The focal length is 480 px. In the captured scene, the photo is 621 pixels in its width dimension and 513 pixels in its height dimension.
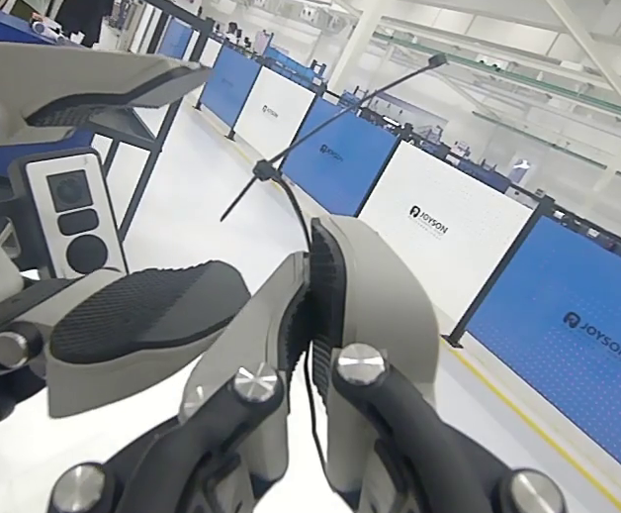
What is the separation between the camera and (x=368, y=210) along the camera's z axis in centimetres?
429.8

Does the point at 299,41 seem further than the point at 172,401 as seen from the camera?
Yes

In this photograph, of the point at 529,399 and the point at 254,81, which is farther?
the point at 254,81

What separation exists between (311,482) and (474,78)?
7.087 m

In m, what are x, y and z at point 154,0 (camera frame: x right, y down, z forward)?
(-0.382, -0.644, 1.122)

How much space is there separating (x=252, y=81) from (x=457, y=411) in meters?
4.315

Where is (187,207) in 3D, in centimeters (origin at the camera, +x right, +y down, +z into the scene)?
(-85.5, -36.9, 331.6)

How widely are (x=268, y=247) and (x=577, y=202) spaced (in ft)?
14.736

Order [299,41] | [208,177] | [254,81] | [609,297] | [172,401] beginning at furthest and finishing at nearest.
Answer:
1. [299,41]
2. [254,81]
3. [208,177]
4. [609,297]
5. [172,401]

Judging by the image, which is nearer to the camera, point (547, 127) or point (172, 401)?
point (172, 401)

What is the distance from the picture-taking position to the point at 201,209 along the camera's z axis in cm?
341.7

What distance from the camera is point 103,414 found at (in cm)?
51.1

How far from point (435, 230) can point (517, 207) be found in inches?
26.01

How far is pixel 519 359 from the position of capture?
3141mm

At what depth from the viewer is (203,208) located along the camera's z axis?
3471 millimetres

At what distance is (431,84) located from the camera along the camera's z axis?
6963mm

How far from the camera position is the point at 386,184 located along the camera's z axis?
4158 millimetres

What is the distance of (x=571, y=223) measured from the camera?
3038 millimetres

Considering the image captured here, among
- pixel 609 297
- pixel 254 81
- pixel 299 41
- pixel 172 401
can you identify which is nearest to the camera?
pixel 172 401

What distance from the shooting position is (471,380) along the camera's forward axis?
10.269 feet

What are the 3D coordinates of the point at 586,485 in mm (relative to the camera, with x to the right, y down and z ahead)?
(1511, 1235, 2554)

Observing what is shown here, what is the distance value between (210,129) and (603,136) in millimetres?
4962

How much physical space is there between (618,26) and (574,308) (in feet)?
16.260
